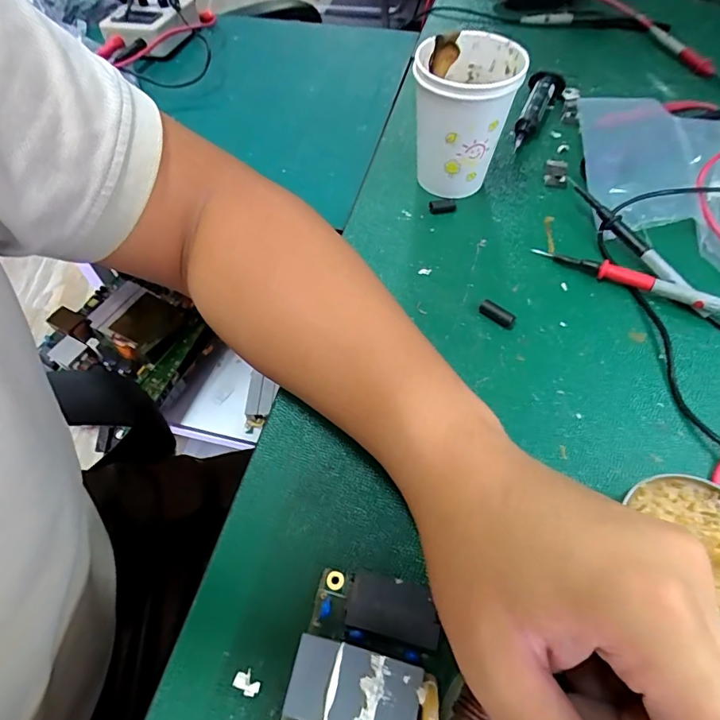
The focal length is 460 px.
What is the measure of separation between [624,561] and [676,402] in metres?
0.176

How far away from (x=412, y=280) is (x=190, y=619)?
0.234 metres

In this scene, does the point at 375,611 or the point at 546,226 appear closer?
the point at 375,611

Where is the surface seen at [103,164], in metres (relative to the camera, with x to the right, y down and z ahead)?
(-0.121, -0.092, 0.219)

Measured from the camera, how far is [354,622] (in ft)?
0.637

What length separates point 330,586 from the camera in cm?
21.0

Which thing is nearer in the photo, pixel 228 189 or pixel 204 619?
pixel 204 619

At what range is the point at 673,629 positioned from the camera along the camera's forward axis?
11.5 cm

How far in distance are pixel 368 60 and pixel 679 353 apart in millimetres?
448

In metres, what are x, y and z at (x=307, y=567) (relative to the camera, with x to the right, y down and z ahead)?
(-0.025, 0.098, 0.219)

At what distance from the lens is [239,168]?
0.906 ft

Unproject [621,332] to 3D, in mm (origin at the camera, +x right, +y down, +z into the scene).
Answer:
(164, -17, 290)

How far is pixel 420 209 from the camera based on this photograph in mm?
353

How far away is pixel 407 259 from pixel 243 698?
26.4 centimetres

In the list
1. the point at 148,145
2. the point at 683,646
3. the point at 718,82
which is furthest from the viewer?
the point at 718,82

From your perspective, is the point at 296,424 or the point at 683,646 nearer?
the point at 683,646

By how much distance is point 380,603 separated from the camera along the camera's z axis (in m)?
0.198

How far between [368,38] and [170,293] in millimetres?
550

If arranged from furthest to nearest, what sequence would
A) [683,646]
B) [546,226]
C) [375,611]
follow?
[546,226] → [375,611] → [683,646]

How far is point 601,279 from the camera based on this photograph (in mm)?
311

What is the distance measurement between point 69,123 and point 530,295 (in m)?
0.271

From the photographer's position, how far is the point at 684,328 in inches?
11.54

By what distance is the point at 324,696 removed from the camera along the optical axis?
16.8 centimetres
